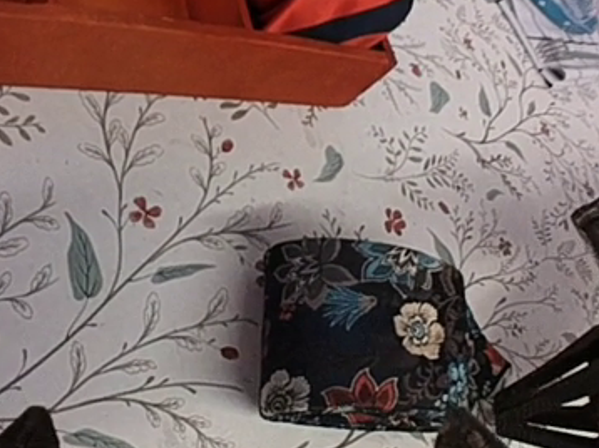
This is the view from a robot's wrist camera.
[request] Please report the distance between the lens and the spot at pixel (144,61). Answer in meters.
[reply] roughly 0.227 meters
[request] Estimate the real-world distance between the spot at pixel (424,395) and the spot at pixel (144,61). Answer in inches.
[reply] roughly 6.9 inches
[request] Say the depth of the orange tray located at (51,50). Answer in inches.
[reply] roughly 7.9 inches
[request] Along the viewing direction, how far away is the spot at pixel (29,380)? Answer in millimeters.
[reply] roughly 185 millimeters
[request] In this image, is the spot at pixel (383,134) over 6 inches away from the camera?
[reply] yes
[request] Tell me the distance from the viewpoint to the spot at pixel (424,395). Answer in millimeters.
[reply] roughly 206 millimeters
